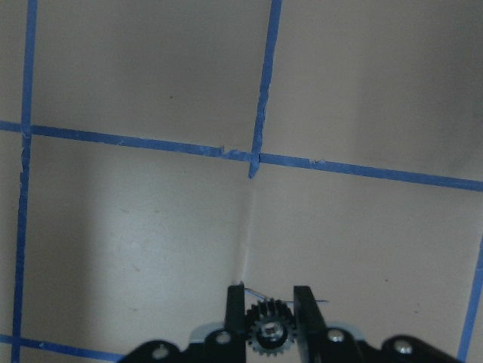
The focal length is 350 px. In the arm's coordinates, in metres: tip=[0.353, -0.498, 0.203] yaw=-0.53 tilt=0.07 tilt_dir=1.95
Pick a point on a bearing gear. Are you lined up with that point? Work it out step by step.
Bearing gear: pixel (266, 331)
Where the gripper would land: (269, 310)
Offset right in the picture: about -0.001 m
Offset up in the picture: about -0.006 m
Picture right, in the arm's axes = (cos(yaw), sin(yaw)) = (cos(-0.53), sin(-0.53)) = (0.863, -0.506)
Picture up, in the arm's axes = (-sin(yaw), cos(yaw)) = (0.506, 0.863)
Move = offset right * picture right + offset up * picture up = -0.001 * (0.863, -0.506) + (-0.006) * (0.506, 0.863) = (-0.004, -0.005) m
Target = tip + move = (0.353, -0.498) + (-0.004, -0.005) = (0.349, -0.503) m
Distance to move = sqrt((-0.004)^2 + (-0.005)^2) = 0.006 m
Lined up (within 0.02 m)? 0.006 < 0.02, so yes
